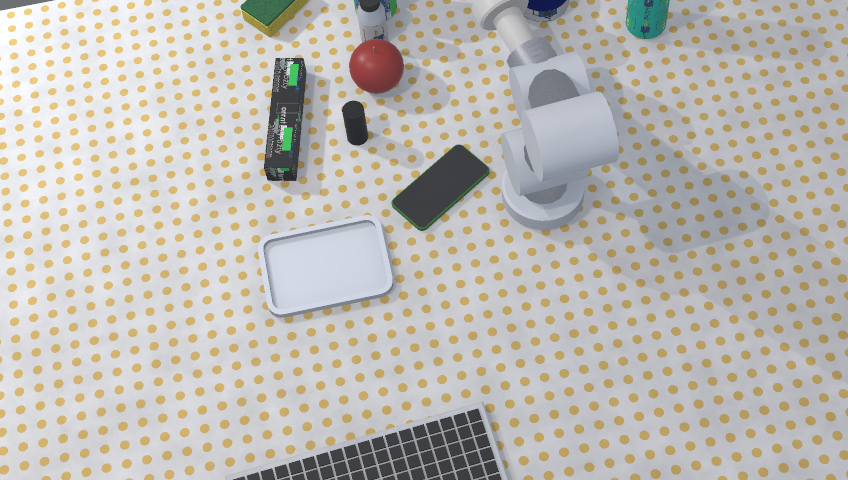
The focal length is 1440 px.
I'm curious how wide the tray is. Round it.
It measures about 0.2 meters.

Is the breadth of the phone smaller than 0.1 meters?
yep

Would the box @ (285,119) make it through a 0.027 meters-wide passage?
nope

